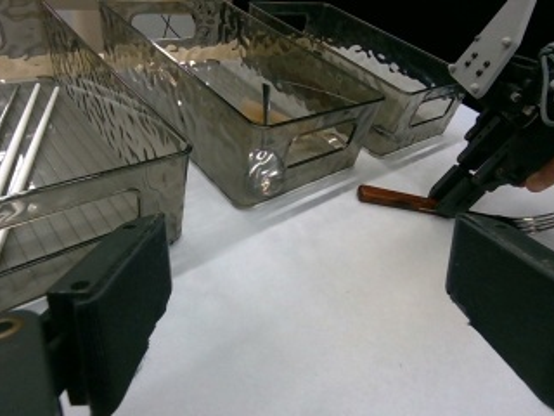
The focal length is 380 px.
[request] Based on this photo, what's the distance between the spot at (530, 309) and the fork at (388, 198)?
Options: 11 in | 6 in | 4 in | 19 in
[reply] 11 in
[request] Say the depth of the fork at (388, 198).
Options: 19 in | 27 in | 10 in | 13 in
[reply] 13 in
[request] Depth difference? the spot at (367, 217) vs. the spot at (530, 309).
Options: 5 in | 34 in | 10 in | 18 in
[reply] 10 in
